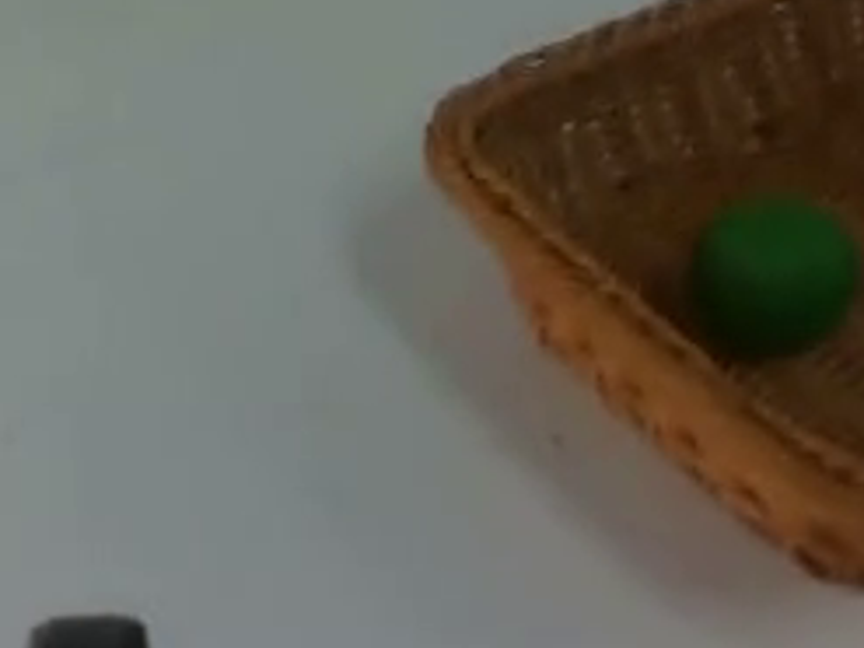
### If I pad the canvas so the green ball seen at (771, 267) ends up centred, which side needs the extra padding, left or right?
Right.

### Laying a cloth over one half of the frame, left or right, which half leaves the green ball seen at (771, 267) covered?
Right.

